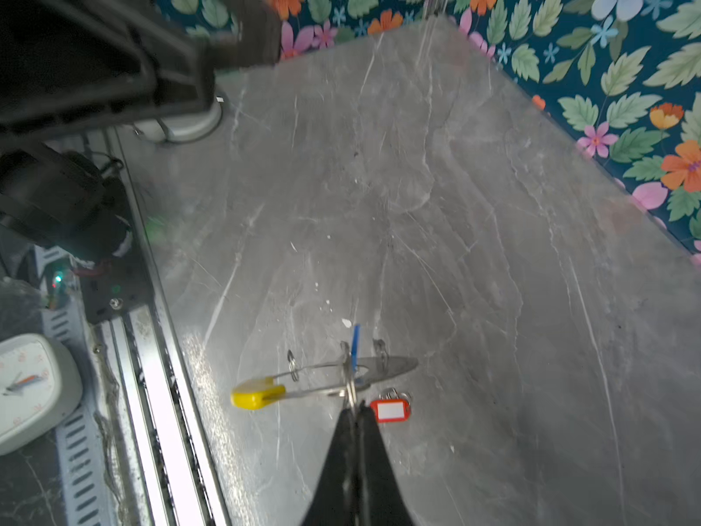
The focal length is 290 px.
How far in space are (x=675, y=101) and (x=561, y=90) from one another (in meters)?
0.172

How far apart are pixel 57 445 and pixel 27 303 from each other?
0.536ft

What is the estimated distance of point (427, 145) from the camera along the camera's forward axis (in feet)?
1.654

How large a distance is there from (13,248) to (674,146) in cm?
94.0

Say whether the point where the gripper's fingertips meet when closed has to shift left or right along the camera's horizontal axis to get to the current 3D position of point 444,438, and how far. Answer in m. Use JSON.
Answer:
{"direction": "right", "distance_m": 0.105}

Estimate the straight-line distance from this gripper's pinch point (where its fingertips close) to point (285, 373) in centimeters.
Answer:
27.6

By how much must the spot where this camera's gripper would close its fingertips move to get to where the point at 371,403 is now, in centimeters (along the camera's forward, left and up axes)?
(24.9, -2.4, -10.4)

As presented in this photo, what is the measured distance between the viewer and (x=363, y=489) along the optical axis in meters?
0.064

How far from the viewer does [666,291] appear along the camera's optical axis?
423 millimetres

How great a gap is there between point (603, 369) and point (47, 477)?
628mm

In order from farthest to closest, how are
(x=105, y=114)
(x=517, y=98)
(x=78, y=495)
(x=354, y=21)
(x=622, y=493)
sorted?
(x=354, y=21) → (x=517, y=98) → (x=622, y=493) → (x=78, y=495) → (x=105, y=114)

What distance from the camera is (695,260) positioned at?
0.458 metres

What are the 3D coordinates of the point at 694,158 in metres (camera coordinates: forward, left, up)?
(0.424, -0.514, 0.147)

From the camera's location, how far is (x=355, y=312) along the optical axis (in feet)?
1.265

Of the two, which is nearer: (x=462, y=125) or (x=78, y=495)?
(x=78, y=495)

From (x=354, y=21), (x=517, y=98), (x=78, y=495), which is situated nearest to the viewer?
(x=78, y=495)

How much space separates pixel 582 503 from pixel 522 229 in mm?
320

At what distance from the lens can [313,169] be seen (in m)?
0.471

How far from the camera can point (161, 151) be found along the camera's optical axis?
1.540 feet

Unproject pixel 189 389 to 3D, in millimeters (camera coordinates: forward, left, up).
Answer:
(342, 182, -134)

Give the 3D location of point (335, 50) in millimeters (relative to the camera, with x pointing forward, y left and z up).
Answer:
(592, 29, 407)

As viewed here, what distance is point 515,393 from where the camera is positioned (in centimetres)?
35.8

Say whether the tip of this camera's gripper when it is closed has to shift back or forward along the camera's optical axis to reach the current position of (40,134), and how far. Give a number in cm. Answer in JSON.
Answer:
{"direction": "back", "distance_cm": 1.9}

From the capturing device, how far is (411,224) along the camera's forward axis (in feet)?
1.446

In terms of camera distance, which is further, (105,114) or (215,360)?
(215,360)

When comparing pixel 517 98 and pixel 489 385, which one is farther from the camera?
pixel 517 98

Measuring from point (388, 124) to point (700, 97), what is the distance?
1.442 ft
